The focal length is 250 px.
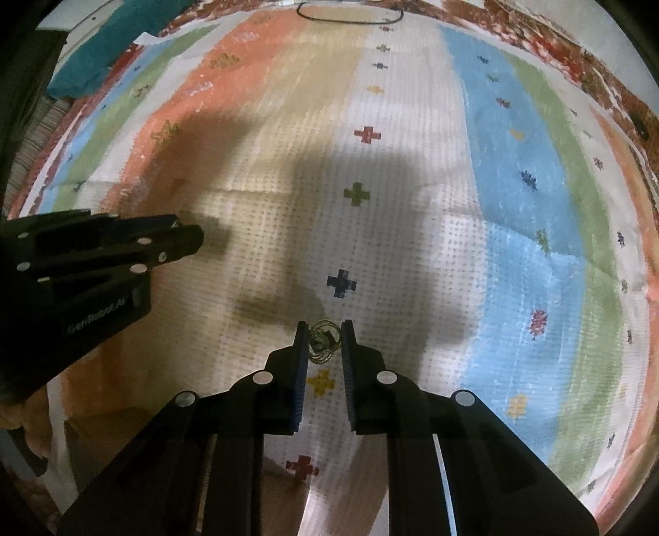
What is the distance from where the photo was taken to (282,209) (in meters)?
0.155

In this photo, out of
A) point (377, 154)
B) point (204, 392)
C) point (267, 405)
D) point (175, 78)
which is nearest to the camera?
point (267, 405)

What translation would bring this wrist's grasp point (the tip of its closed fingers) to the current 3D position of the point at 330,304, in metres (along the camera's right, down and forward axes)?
(0.000, -0.018, 0.009)

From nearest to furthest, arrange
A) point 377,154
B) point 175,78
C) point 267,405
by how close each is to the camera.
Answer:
1. point 267,405
2. point 377,154
3. point 175,78

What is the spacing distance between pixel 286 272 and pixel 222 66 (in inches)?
10.61

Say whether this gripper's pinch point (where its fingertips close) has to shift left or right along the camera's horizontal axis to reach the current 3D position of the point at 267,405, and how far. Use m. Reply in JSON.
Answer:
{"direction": "left", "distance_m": 0.020}

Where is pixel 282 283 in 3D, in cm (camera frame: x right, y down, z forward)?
(-2.6, 0.8, 14.4)

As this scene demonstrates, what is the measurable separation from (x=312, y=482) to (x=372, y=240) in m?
0.151

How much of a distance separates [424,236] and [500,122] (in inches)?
6.49

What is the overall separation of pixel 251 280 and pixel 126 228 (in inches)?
3.23

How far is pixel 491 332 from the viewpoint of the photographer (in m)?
0.125

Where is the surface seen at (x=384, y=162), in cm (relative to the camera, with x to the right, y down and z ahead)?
(3.8, -7.3, 15.9)

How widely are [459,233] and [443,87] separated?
0.549 ft

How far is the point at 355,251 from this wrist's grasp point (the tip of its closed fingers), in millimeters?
52

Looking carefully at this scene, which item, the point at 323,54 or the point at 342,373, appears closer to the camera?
the point at 342,373

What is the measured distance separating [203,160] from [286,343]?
0.153 meters

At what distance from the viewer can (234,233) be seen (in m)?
0.153

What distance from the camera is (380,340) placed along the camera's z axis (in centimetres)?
13.1

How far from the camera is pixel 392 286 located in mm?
138

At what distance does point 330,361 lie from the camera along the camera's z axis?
131 millimetres

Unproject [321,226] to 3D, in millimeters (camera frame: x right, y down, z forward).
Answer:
(-4, -26, 150)

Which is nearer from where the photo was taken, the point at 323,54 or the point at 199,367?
the point at 199,367

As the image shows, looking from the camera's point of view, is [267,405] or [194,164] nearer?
[267,405]

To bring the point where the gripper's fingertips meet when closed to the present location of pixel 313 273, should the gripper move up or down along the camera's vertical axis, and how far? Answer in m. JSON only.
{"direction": "up", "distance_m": 0.034}

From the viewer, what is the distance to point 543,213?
0.142 metres

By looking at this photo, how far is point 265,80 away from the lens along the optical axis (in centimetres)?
19.4

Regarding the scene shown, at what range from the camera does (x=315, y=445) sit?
0.388ft
